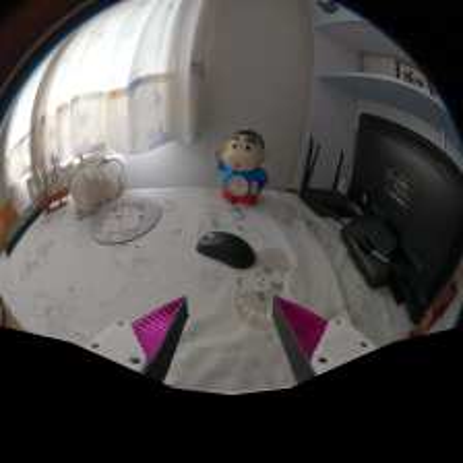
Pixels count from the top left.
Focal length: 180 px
<question>How wide must the gripper open to fit around the small black mouse?
a: 0.084 m
b: 0.059 m</question>
<answer>b: 0.059 m</answer>
<question>Please estimate the real-world length of the small black mouse, taking its longest visible dimension.
a: 0.200 m
b: 0.120 m
c: 0.072 m
d: 0.332 m</question>
<answer>b: 0.120 m</answer>
<question>How far away from the viewer does the round plate sit?
a: 0.435 m
b: 0.756 m</question>
<answer>a: 0.435 m</answer>
<question>Please compute the straight-line distance between the round plate located at (122,220) and the small black mouse located at (228,249).
a: 0.311 m
b: 0.559 m</question>
<answer>a: 0.311 m</answer>
